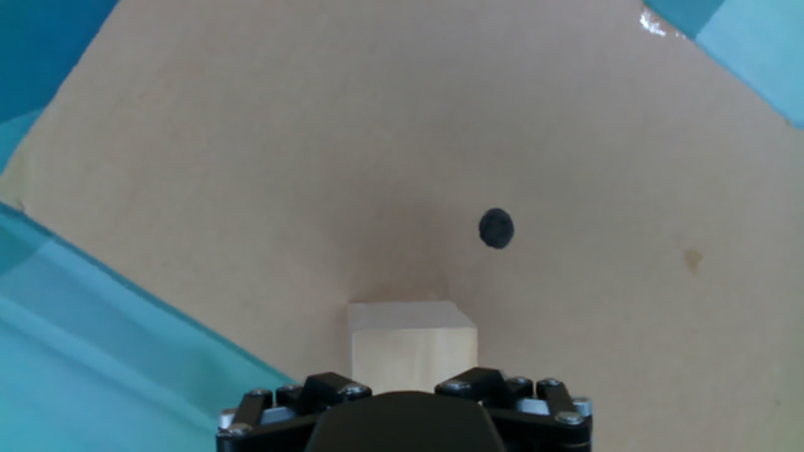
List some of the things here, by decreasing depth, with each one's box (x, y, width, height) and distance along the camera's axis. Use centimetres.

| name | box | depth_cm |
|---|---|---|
| blue fabric | [647, 0, 157, 128] | 33.9 |
| blue fabric | [0, 205, 291, 247] | 29.6 |
| blue fabric | [0, 0, 117, 172] | 28.2 |

